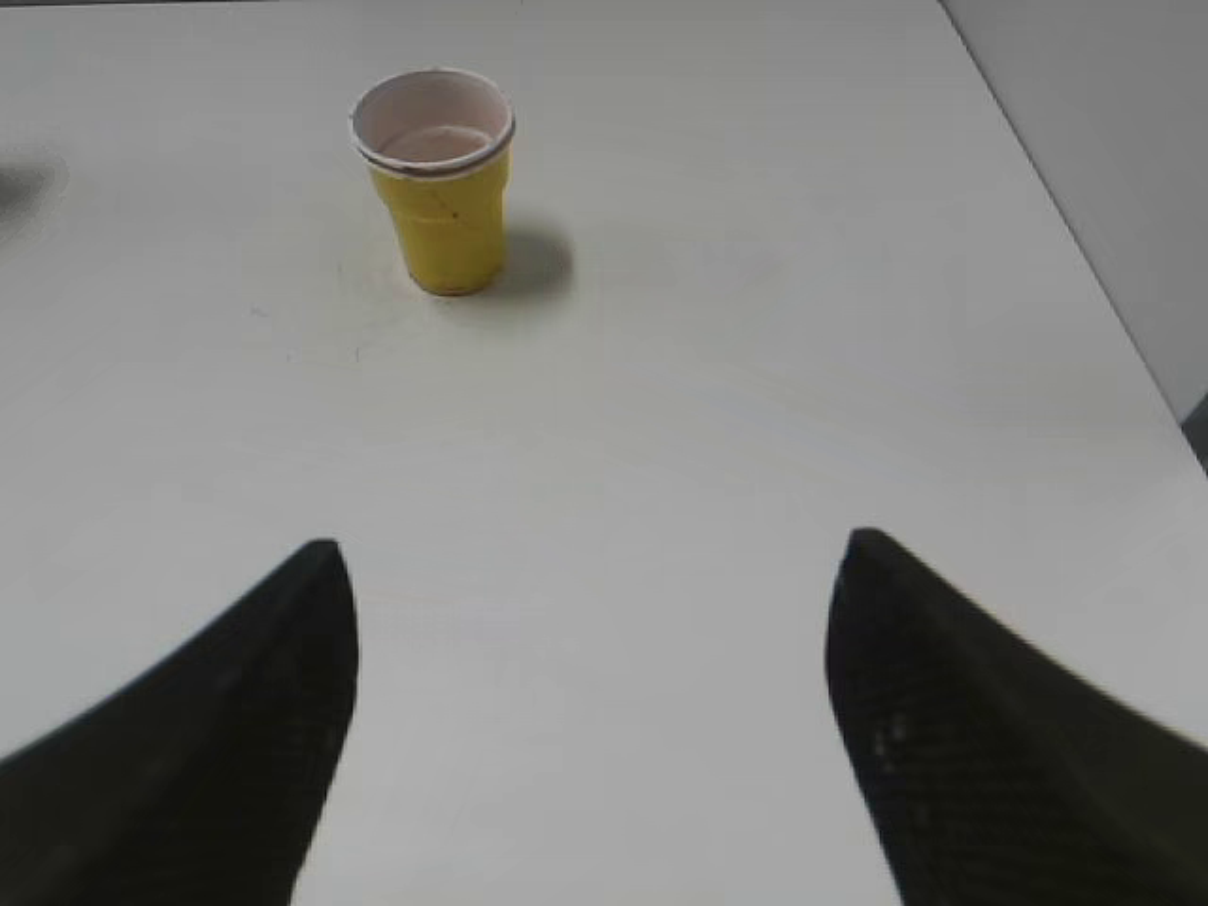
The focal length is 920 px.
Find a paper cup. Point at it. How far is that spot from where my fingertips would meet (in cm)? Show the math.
Where the fingertips would meet: at (599, 612), depth ≈ 12.1 cm
Paper cup: at (440, 180), depth ≈ 38.1 cm
Ahead = object depth − fingertip depth = 38.1 − 12.1 = 26.0 cm
Right of the fingertips ≈ -6.7 cm
Down from the fingertips ≈ -12.3 cm
Total distance = √(ahead² + right² + down²) = √(26.0² + (-6.7)² + (-12.3)²) = 29.5 cm
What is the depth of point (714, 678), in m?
0.334
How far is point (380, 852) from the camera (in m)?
0.296
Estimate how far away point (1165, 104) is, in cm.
41.2
